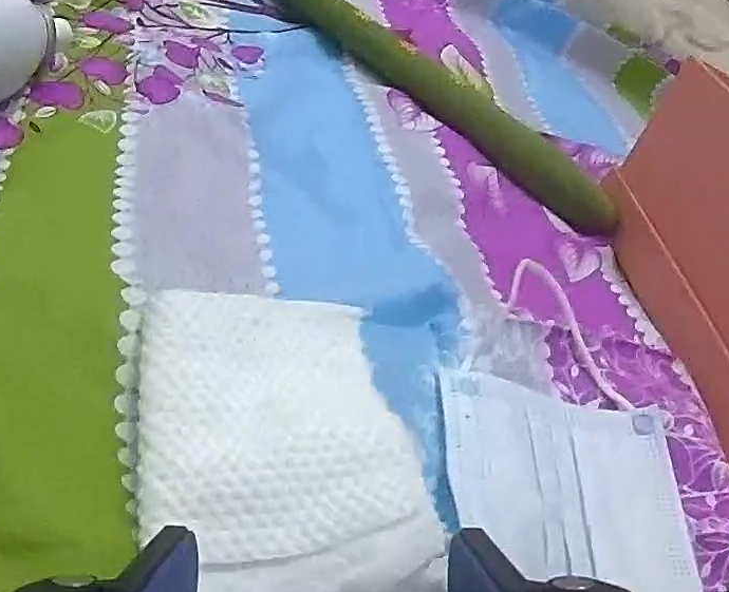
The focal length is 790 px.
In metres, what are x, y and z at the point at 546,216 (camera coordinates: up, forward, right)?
(0.046, 0.440, 0.103)

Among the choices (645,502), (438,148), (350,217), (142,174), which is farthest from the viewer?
(438,148)

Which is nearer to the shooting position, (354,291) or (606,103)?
(354,291)

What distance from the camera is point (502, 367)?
0.986 ft

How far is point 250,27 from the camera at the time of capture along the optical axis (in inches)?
18.30

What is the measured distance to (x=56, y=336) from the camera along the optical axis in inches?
8.53

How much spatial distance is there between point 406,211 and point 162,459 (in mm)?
203

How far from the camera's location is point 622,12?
743 millimetres

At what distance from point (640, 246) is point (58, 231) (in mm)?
308

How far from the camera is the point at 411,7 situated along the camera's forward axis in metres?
0.593

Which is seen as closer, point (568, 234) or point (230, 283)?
point (230, 283)

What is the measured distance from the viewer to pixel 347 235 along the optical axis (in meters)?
0.327

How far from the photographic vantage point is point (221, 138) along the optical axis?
0.348 meters

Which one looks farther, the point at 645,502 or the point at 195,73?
the point at 195,73

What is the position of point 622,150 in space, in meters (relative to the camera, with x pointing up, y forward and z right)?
(0.111, 0.563, 0.192)

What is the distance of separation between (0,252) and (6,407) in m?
0.067

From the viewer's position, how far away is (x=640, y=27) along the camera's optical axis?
2.466 feet

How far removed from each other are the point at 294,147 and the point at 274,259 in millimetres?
89

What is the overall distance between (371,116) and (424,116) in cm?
4.1

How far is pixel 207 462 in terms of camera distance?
197mm

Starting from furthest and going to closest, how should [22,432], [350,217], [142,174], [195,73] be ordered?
[195,73]
[350,217]
[142,174]
[22,432]

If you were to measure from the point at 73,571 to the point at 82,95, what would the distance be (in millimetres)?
240

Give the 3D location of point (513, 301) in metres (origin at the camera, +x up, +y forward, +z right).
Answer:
(-0.002, 0.362, 0.069)
